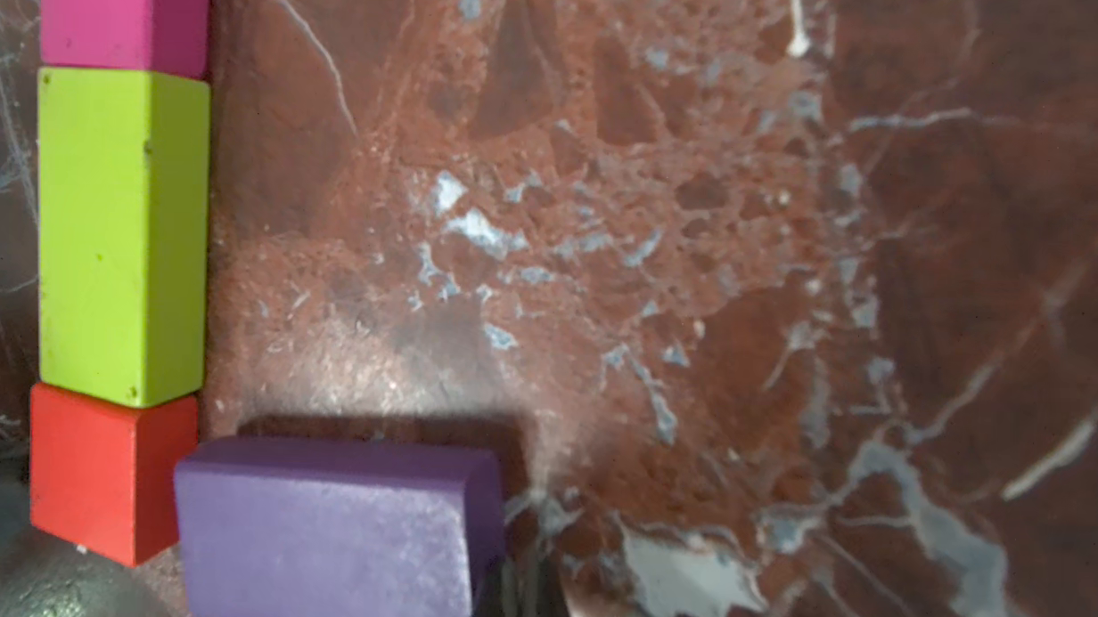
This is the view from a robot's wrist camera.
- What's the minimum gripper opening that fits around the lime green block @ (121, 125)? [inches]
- Approximately 1.3 inches
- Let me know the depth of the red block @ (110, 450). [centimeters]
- Approximately 11.8 centimeters
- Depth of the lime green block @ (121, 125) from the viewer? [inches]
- Approximately 4.4 inches
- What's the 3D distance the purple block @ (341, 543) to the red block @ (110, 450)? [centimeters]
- Approximately 5.5 centimeters
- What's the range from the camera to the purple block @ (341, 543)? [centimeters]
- Approximately 9.8 centimeters
